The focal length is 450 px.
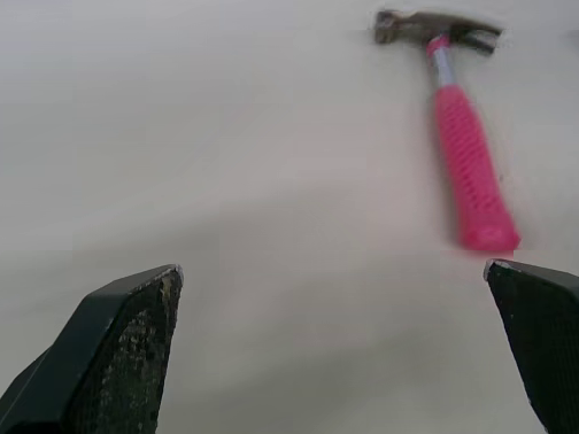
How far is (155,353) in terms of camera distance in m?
0.084

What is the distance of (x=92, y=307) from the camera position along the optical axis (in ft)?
0.234

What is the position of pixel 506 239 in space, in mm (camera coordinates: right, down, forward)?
(79, 8, 162)

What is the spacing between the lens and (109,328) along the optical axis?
66 mm

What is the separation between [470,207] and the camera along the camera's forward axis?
0.572ft

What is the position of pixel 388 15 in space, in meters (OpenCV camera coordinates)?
(0.058, -0.117, 0.264)

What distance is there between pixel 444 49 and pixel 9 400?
0.254 m

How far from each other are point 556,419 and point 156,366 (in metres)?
0.072

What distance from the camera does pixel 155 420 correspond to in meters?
0.082

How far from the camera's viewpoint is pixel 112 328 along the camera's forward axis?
66mm

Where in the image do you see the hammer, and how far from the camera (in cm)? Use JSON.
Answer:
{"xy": [457, 129], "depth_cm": 20.3}

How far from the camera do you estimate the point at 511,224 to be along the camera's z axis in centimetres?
16.6

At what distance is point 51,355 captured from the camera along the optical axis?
0.203ft

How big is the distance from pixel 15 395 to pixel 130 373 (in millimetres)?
16

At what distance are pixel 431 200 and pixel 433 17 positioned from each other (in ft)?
0.425
